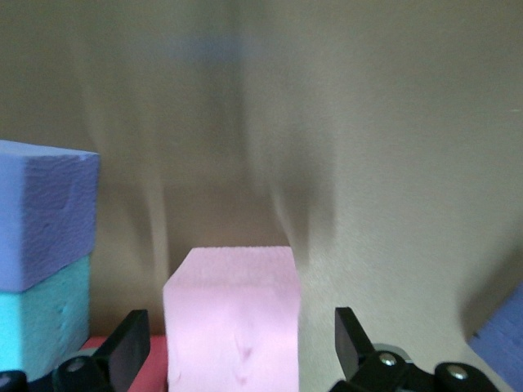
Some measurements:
The gripper lines up with the purple block at (45, 213) by moving to the left.
Horizontal side of the light blue block at (45, 327) where the fingertips appear: right
Sliding the purple block at (45, 213) over to the light blue block at (45, 327) would move it in the image in this vertical direction: down.
